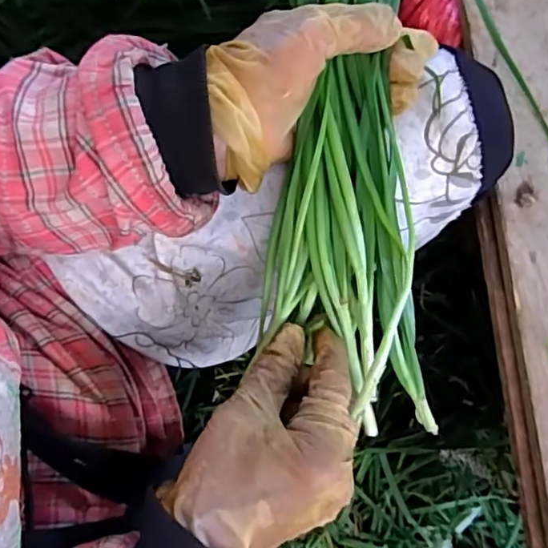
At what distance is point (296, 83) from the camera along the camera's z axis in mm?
255

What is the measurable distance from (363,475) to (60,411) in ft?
1.027

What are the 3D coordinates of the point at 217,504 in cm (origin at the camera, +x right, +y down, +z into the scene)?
(-2.5, 9.8, 24.1)

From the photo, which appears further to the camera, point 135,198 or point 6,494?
point 135,198

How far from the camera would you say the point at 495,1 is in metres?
0.411

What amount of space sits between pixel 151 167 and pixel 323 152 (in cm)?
8.4

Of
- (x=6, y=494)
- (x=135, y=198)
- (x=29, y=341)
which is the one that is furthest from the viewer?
(x=29, y=341)

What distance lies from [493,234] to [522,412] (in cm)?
11.9

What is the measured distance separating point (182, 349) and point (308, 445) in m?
0.162

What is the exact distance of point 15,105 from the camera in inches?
10.22

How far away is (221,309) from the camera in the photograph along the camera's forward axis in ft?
1.241

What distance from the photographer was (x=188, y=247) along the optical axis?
1.099 feet

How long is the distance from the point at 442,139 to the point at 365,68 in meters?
0.064

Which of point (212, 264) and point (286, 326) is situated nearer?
point (286, 326)

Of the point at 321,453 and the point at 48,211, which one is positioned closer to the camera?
the point at 321,453

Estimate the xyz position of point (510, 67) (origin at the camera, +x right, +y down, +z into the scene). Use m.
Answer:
(0.170, -0.149, 0.398)

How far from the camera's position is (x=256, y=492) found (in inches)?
9.44

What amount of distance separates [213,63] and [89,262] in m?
0.152

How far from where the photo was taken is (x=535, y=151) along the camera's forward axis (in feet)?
1.252

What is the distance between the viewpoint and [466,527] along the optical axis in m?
0.557

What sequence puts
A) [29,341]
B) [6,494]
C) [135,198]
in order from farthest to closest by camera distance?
[29,341], [135,198], [6,494]

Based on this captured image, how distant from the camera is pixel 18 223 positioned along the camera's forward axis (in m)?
0.283

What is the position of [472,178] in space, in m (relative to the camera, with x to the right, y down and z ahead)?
(0.115, -0.057, 0.324)
